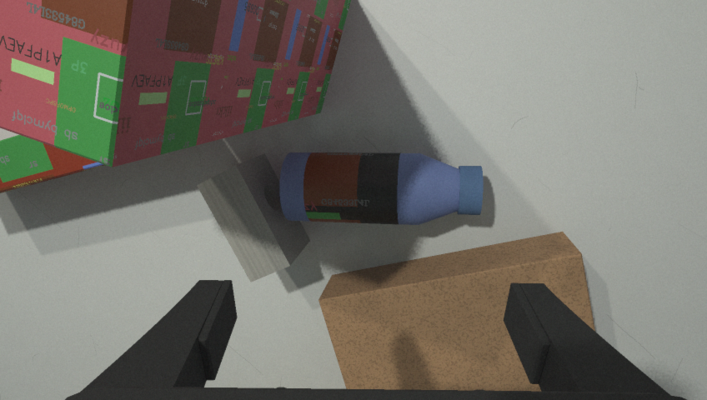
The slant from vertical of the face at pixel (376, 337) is 90 degrees.
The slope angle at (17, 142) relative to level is 1 degree.
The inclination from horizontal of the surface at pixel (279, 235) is 89 degrees.
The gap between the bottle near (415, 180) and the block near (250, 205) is 6 mm.
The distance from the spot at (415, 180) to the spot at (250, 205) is 102 mm.
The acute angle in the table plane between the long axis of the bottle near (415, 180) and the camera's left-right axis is 1 degree.
